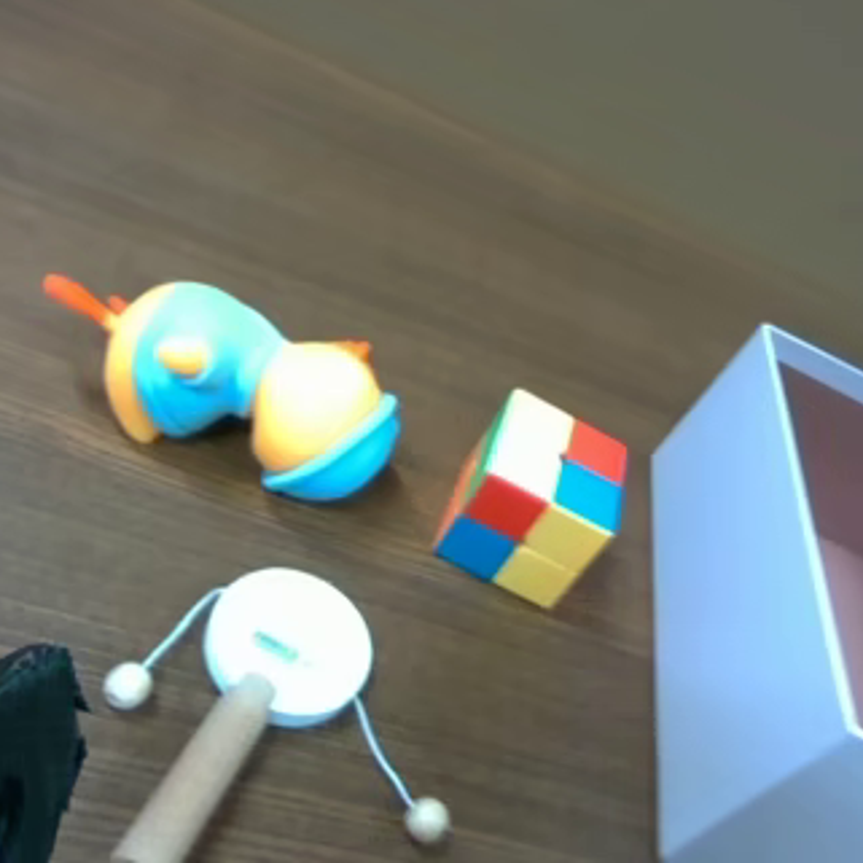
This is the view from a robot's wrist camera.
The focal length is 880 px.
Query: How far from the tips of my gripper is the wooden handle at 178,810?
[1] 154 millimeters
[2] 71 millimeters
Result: 1
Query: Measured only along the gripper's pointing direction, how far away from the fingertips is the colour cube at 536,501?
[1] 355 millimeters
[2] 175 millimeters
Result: 2
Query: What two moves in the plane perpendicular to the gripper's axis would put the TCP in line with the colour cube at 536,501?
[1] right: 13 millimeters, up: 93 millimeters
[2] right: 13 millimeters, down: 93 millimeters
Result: 2
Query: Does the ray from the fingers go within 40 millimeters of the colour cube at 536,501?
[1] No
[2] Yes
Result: 1
